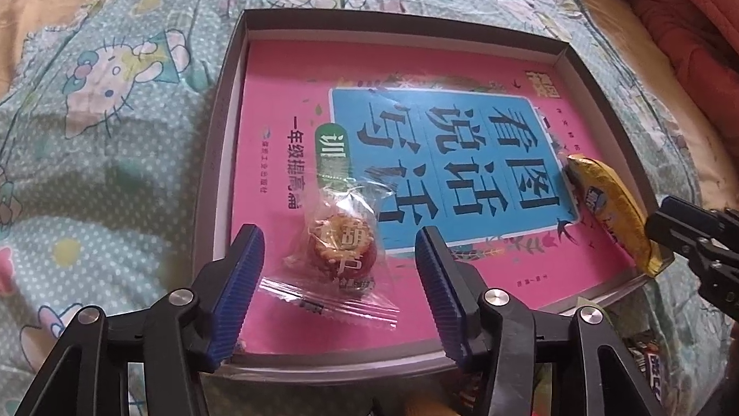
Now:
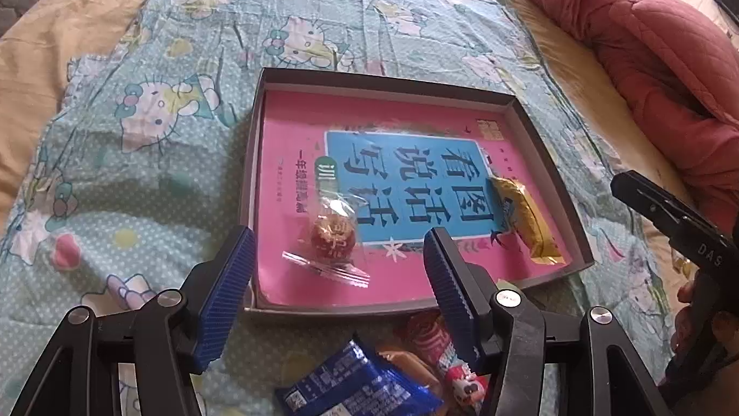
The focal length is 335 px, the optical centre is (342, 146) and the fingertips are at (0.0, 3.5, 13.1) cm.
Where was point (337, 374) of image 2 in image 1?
out of view
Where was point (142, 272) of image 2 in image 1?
[81, 300]
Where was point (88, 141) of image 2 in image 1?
[31, 128]
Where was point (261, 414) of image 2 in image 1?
out of view
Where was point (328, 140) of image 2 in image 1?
[335, 100]
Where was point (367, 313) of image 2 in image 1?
[394, 366]
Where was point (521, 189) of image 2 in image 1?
[588, 161]
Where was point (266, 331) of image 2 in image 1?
[246, 388]
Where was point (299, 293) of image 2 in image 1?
[292, 338]
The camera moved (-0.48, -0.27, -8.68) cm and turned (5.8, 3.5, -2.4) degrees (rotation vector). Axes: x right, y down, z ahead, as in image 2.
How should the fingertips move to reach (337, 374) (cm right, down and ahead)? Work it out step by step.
Match in image 1: out of view, so can't triangulate
Depth ~ 15.9 cm
Right of the camera ~ -0.3 cm
Down from the camera ~ 13.1 cm
Offset = (right, down, depth) - fingertips = (-0.3, 13.1, 15.9) - (0.0, 3.5, 13.1) = (-0.3, 9.6, 2.8) cm
Between the fingers? no
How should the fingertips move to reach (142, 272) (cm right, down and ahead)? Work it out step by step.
Match in image 1: (81, 300)
Lens distortion: too large to triangulate
Depth ~ 18.7 cm
Right of the camera ~ -13.7 cm
Down from the camera ~ 8.6 cm
Offset = (right, down, depth) - fingertips = (-13.7, 8.6, 18.7) - (0.0, 3.5, 13.1) = (-13.7, 5.1, 5.6) cm
Between the fingers? no
